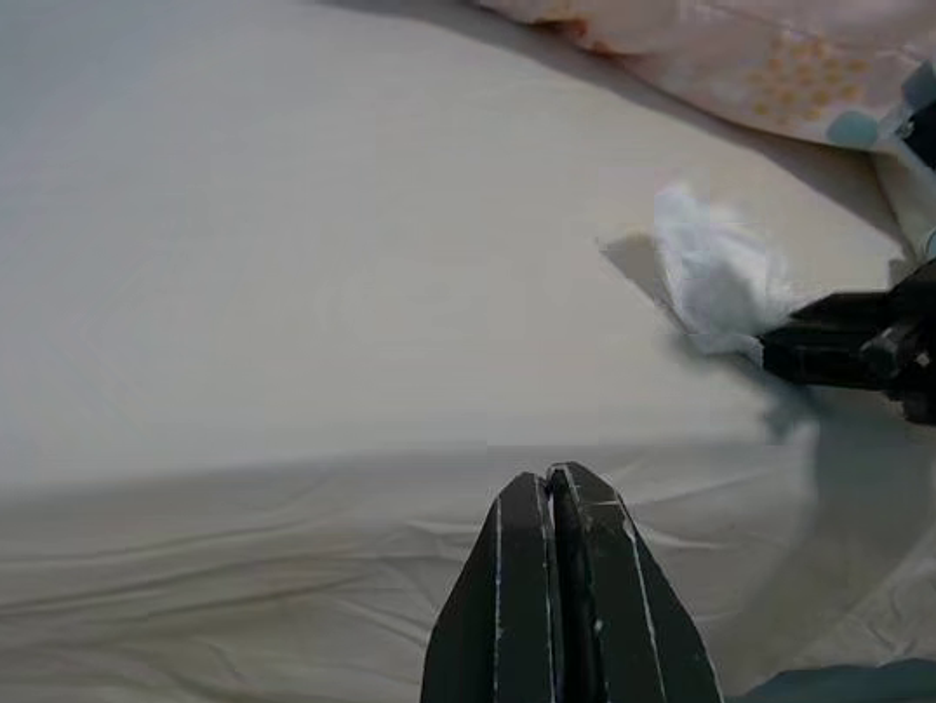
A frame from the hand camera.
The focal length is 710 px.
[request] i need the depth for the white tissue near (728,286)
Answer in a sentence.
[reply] The white tissue near (728,286) appears at a camera distance of 34.1 cm.
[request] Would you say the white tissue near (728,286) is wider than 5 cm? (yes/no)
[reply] Yes
